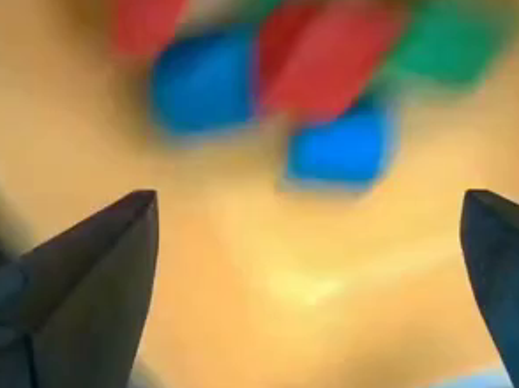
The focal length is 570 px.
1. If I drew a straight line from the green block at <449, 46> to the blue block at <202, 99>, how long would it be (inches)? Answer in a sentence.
The distance separating the green block at <449, 46> and the blue block at <202, 99> is roughly 3 inches.
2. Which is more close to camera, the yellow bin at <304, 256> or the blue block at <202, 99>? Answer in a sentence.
When the yellow bin at <304, 256> and the blue block at <202, 99> are compared by distance to the camera, the closer is the blue block.
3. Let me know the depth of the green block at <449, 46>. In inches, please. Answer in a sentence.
The scene depth at the green block at <449, 46> is 7 inches.
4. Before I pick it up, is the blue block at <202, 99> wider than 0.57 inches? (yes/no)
yes
